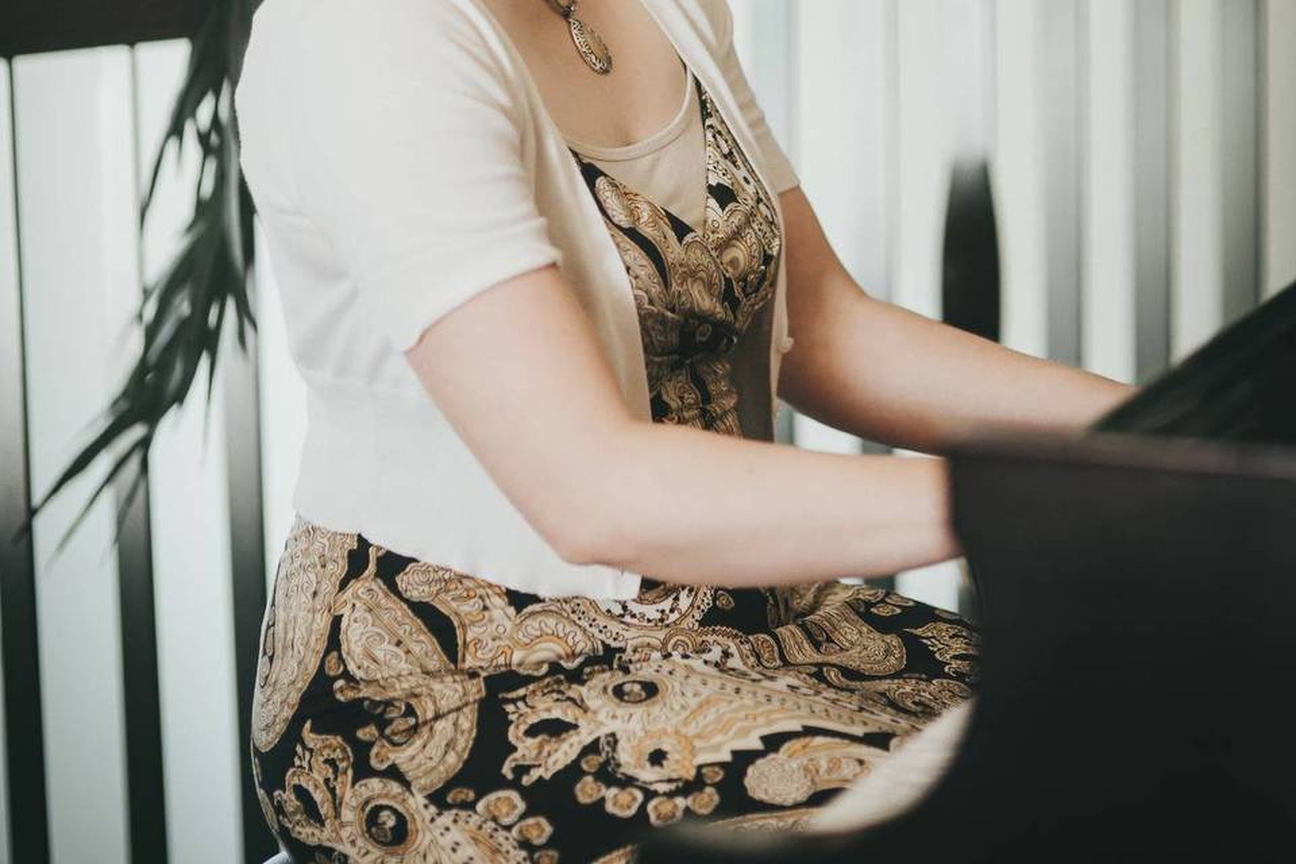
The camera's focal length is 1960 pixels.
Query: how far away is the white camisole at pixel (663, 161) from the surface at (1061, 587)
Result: 59.7 centimeters.
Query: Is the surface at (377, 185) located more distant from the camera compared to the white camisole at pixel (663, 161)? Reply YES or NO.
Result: NO.
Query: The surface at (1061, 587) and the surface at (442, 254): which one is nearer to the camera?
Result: The surface at (1061, 587).
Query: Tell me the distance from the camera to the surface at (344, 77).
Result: 109.7 centimeters.
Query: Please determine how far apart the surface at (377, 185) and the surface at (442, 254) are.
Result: 5.7 centimeters.
